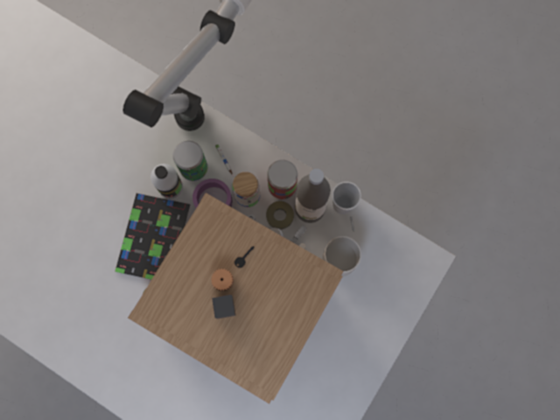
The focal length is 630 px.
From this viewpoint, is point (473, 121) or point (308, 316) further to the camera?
point (473, 121)

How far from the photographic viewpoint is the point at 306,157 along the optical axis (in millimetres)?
2409

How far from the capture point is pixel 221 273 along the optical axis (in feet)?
3.741

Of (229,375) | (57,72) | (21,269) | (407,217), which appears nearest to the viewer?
(229,375)

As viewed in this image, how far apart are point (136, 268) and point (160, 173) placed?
25.4cm

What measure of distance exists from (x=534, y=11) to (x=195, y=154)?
5.718 ft

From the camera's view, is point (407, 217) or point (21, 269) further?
point (407, 217)

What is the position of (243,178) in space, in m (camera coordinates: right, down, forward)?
(-0.087, -0.074, 1.495)

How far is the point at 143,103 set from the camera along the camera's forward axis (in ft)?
4.273

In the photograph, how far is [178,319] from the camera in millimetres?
1143

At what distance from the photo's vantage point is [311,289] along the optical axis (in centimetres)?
115.6

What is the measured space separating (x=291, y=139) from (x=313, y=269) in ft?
4.325

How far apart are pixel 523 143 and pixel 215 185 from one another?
1394mm

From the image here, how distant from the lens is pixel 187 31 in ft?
8.299

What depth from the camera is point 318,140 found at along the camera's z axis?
2.424 m

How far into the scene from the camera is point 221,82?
8.132ft

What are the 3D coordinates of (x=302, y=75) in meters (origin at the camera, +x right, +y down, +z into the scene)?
(0.088, -0.532, 2.485)

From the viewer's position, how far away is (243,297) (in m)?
1.152

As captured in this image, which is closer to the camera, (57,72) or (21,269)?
(21,269)

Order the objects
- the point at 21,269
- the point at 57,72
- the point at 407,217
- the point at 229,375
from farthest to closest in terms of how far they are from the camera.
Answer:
1. the point at 407,217
2. the point at 57,72
3. the point at 21,269
4. the point at 229,375

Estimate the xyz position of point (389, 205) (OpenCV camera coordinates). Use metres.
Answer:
(0.414, -0.018, 2.365)

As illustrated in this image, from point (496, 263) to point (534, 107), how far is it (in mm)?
647

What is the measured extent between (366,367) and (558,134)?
1432 millimetres
